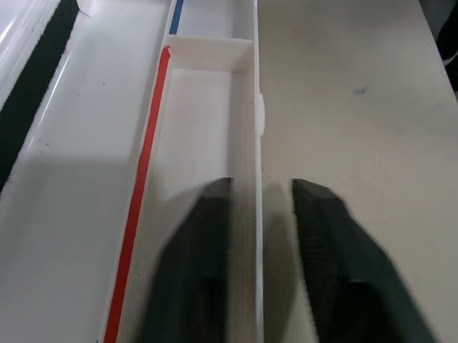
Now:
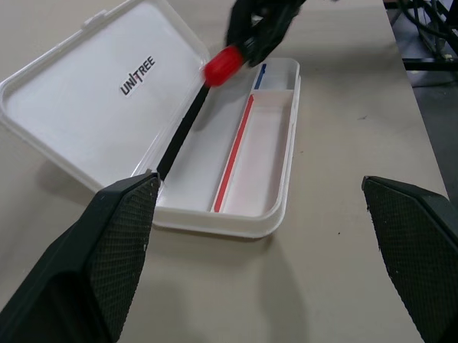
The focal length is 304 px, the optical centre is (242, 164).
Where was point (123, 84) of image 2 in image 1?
out of view
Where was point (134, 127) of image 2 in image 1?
out of view
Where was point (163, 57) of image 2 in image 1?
out of view
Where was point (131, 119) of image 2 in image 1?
out of view
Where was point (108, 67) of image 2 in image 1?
out of view
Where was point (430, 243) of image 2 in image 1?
on the gripper
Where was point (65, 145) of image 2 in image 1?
out of view
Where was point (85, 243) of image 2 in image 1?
on the gripper
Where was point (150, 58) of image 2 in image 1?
out of view
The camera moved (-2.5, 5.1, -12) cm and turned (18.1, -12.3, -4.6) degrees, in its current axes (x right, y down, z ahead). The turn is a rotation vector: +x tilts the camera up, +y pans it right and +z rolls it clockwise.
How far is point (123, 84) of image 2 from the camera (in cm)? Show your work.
Match in image 1: out of view, so can't triangulate
Depth ≈ 21.8 cm
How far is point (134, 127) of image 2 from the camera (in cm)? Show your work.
Match in image 1: out of view, so can't triangulate
Depth ≈ 21.3 cm
